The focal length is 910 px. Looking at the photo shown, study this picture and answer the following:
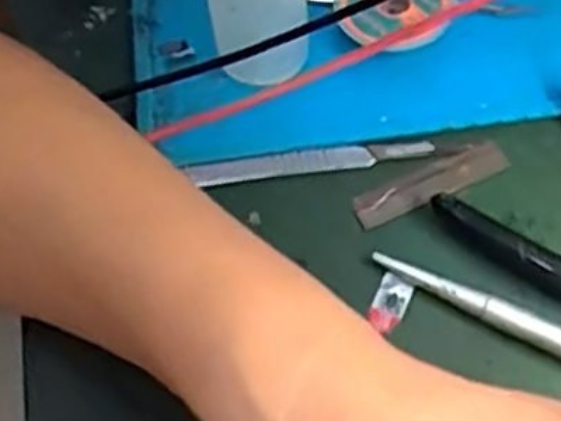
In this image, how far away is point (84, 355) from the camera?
0.281 meters

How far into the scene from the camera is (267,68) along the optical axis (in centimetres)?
31.5

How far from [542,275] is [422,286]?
3.8 centimetres

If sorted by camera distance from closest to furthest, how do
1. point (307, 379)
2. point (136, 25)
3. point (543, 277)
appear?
1. point (307, 379)
2. point (543, 277)
3. point (136, 25)

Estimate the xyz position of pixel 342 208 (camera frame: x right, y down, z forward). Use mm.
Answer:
(21, -1, 313)

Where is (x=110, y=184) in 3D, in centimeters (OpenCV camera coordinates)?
(-4.6, -0.7, 25.1)

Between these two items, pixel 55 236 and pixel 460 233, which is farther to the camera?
pixel 460 233

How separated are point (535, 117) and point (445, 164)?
1.51 inches

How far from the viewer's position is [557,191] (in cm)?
30.7

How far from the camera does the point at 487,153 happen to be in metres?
0.317

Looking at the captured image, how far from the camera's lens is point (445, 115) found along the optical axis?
0.322 m

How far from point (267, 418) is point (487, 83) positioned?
16.3cm

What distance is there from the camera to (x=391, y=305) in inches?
11.68

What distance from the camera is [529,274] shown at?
0.292m

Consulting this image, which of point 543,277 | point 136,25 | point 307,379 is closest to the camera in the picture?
point 307,379

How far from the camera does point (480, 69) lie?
32.6cm

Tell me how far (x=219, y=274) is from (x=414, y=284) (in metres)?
0.082

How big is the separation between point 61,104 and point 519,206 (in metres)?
0.153

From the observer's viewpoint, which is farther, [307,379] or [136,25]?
[136,25]

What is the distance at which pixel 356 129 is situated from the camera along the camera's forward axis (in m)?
0.323

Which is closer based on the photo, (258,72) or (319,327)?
(319,327)

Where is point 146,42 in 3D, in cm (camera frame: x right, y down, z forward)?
(-5.2, -6.5, 34.9)

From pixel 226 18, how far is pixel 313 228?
7.7 centimetres
